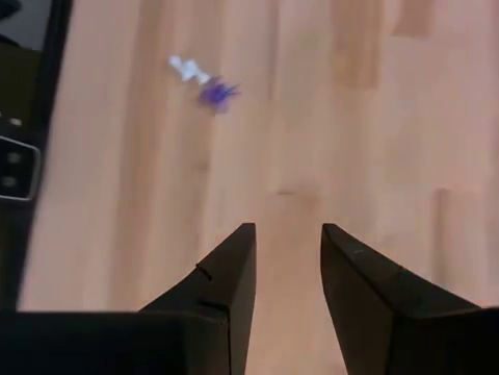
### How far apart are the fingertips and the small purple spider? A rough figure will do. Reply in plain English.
The Euclidean distance from the gripper fingertips to the small purple spider is 20 cm.

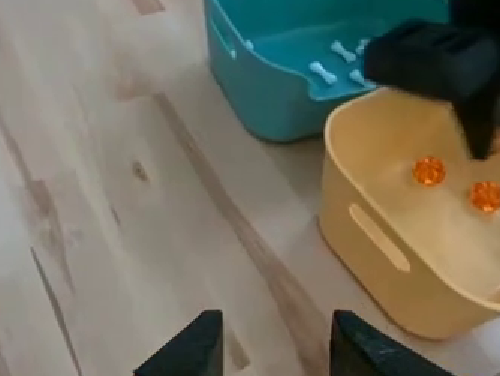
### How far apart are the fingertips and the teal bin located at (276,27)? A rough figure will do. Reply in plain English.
The Euclidean distance from the gripper fingertips to the teal bin is 38 cm.

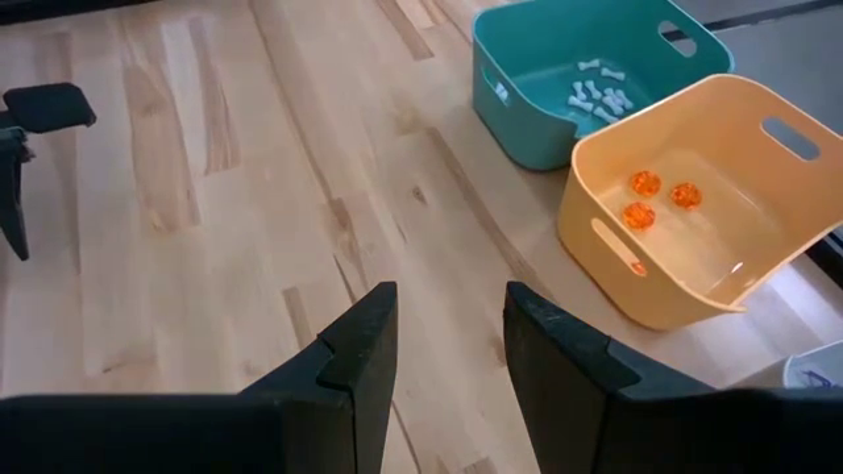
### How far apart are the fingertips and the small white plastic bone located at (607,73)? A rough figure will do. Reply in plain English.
The Euclidean distance from the gripper fingertips to the small white plastic bone located at (607,73) is 43 cm.

